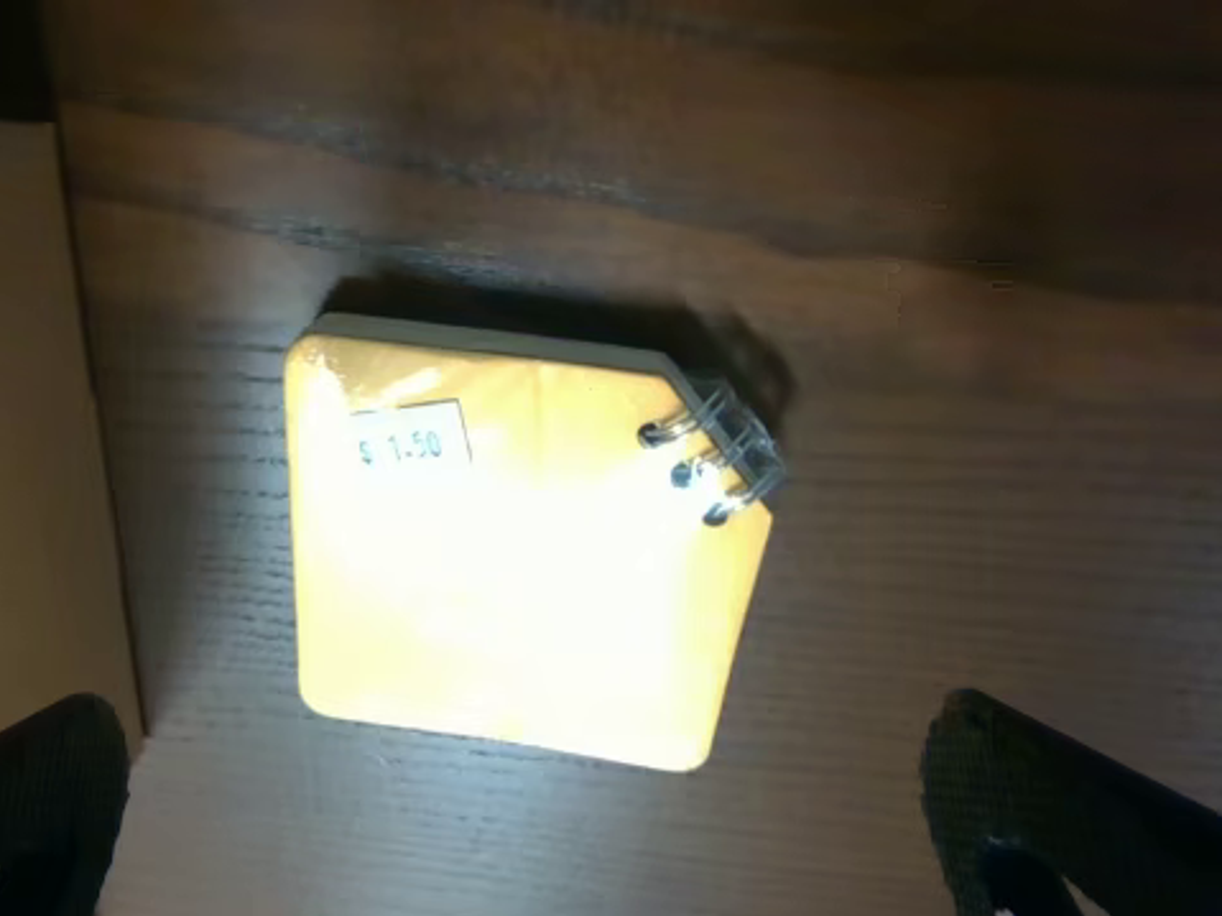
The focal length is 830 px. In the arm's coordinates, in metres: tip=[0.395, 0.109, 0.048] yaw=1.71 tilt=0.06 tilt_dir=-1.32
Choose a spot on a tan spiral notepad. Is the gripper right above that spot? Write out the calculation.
Tan spiral notepad: pixel (531, 521)
Going straight down, the gripper lands at: (533, 537)
Gap right in the image ≈ 0.000 m
Gap up in the image ≈ 0.003 m
Image right, in the arm's axes = (cos(yaw), sin(yaw)) = (cos(1.71), sin(1.71)) = (-0.139, 0.990)
Image up, in the arm's axes = (-sin(yaw), cos(yaw)) = (-0.990, -0.139)
Move = gap right × image right + gap up × image up = 0.000 × (-0.139, 0.990) + 0.003 × (-0.990, -0.139) = (-0.003, 0.000) m
New position = tip + move = (0.395, 0.109) + (-0.003, 0.000) = (0.392, 0.109) m
Length of the move = √((-0.003)² + 0.000²) = 0.003 m
Lined up (within 0.02 m)? 0.003 < 0.02, so yes
